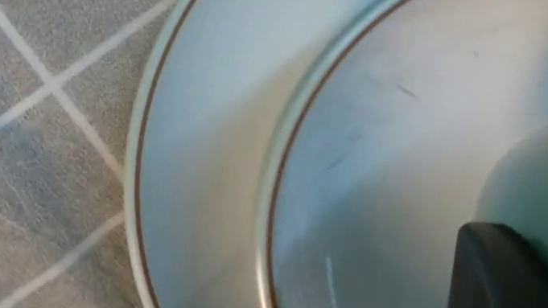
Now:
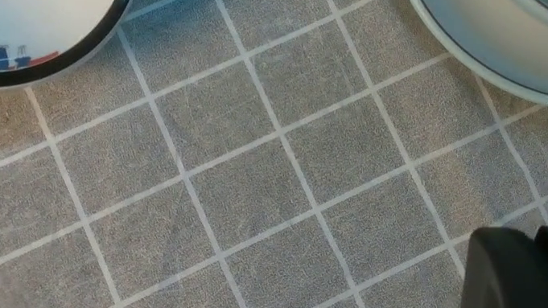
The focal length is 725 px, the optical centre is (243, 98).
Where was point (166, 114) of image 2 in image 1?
out of view
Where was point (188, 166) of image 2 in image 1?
out of view
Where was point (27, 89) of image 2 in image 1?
out of view
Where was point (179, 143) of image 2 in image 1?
out of view
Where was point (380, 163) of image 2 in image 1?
out of view
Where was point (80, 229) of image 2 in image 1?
out of view
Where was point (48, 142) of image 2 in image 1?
out of view
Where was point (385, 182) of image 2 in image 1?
out of view
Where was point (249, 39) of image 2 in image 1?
out of view
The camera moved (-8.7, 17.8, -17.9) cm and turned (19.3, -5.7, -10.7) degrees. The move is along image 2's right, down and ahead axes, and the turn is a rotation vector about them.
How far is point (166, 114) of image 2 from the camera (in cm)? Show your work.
Match in image 1: out of view, so can't triangulate
Depth ≈ 32.9 cm
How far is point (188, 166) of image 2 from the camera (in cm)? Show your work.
Match in image 1: out of view, so can't triangulate
Depth ≈ 32.7 cm
